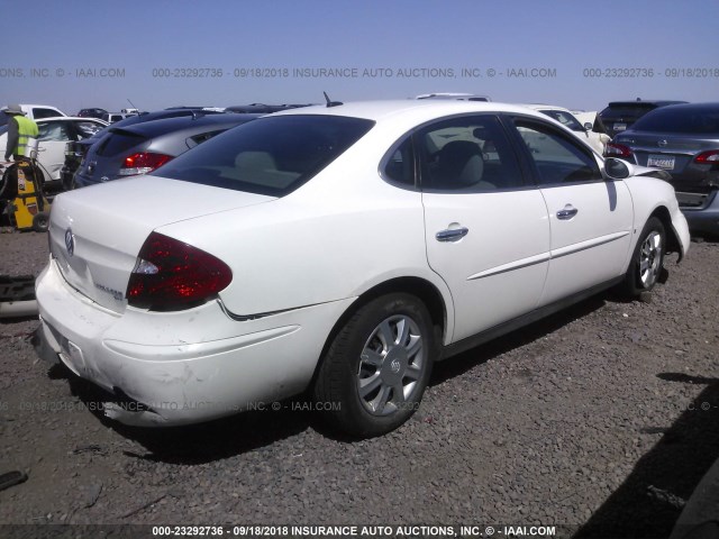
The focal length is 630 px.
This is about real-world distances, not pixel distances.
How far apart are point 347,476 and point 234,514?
52 centimetres

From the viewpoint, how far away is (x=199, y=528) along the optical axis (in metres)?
2.42

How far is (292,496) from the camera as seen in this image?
261 centimetres

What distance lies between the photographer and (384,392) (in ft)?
9.93

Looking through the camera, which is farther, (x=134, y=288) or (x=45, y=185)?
(x=45, y=185)

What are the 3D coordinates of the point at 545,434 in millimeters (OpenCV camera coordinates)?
(912, 808, 3104)

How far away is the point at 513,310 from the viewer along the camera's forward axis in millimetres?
3650

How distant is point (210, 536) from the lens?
2385mm

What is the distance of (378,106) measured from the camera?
356 cm

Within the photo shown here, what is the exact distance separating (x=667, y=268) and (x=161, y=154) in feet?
16.8

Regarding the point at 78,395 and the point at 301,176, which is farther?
the point at 78,395

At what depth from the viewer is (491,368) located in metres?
3.83

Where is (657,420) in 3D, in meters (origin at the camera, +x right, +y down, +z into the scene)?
(1.53, 0.77, 3.24)

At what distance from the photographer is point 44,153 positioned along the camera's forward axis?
11.3 metres

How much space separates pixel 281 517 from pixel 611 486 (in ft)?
4.58

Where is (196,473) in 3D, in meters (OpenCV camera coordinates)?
(-0.71, 0.89, 2.75)

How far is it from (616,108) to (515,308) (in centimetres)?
1330

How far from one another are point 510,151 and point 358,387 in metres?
1.73

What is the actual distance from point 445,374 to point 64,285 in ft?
7.04

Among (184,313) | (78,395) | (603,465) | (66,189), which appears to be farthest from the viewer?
(66,189)

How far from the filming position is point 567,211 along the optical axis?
386 cm

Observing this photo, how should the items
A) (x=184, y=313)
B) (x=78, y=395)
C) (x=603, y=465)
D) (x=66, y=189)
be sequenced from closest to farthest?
(x=184, y=313) < (x=603, y=465) < (x=78, y=395) < (x=66, y=189)

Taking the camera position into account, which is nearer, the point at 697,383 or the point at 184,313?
the point at 184,313
